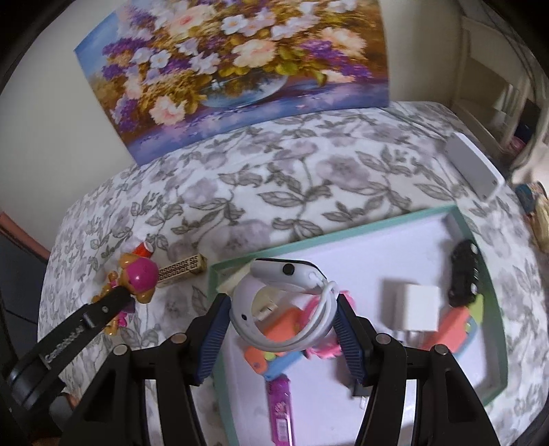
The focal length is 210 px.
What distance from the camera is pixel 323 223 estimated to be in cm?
23.9

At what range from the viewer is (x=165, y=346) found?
6.6cm

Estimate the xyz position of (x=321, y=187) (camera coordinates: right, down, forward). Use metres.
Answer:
(0.056, -0.069, 0.262)

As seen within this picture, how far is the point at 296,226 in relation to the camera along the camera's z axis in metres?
0.244

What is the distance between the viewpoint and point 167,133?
36.4 cm

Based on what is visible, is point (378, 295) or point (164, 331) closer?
point (378, 295)

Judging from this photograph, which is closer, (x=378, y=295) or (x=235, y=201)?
(x=378, y=295)

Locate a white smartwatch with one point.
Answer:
(275, 295)

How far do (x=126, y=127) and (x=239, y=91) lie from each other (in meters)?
0.269

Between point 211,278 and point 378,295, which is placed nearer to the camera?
point 378,295

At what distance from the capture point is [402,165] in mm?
252

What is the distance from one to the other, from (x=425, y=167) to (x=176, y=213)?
386mm

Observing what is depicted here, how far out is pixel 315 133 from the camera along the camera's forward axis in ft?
1.037

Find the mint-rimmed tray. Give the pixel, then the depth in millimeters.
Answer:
[366, 257], 207 millimeters

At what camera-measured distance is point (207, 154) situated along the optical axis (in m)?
0.353

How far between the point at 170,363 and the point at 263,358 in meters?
0.126

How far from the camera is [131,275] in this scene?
14.3cm

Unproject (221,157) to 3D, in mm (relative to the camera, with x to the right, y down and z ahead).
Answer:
(-98, -146, 337)

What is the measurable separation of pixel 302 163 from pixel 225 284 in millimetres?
196
